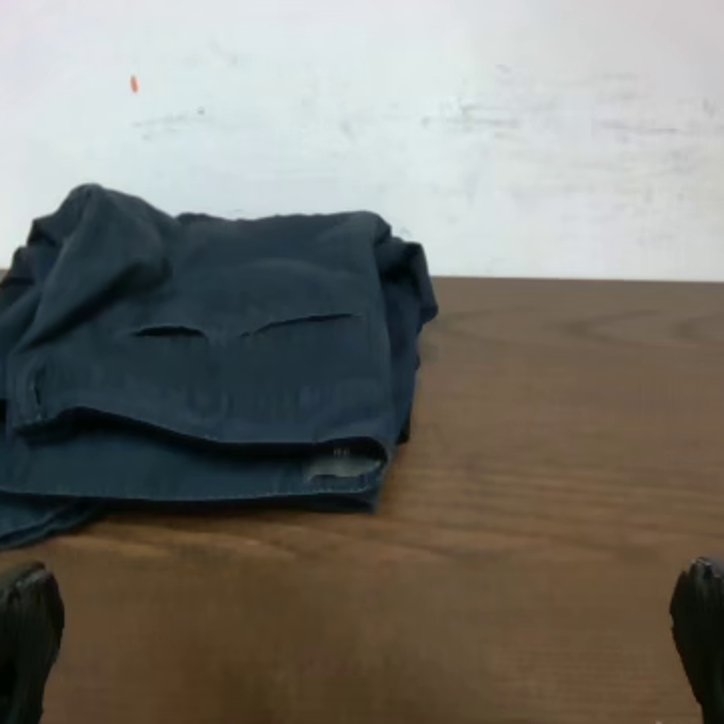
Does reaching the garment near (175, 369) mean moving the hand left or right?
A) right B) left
B
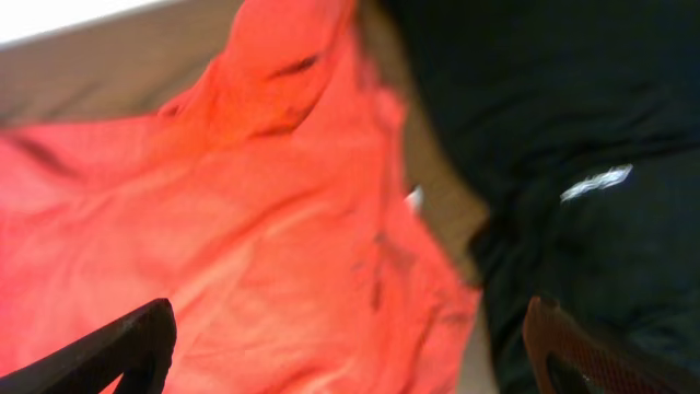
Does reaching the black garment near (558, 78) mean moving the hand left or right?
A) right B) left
A
